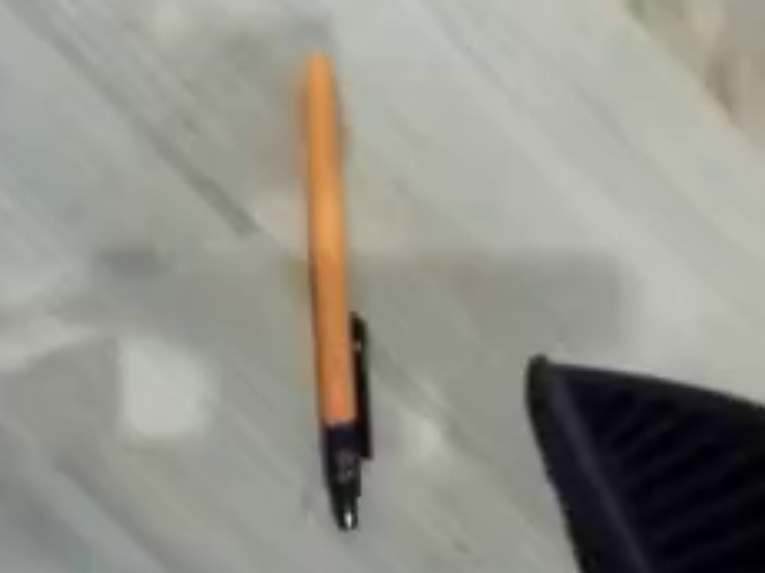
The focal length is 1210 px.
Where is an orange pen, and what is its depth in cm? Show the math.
Pixel: (336, 326)
Edge pixels: (319, 54), (353, 529)
Size in the image = √((353 − 319)² + (529 − 54)²) = 476 px
Real size ≈ 14.6 cm
Depth = focal length × real size / size in the image = 1210 × 14.6 / 476 = 37.1 cm
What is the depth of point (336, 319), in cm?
36.8
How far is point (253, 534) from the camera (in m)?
0.38
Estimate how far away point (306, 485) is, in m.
0.38
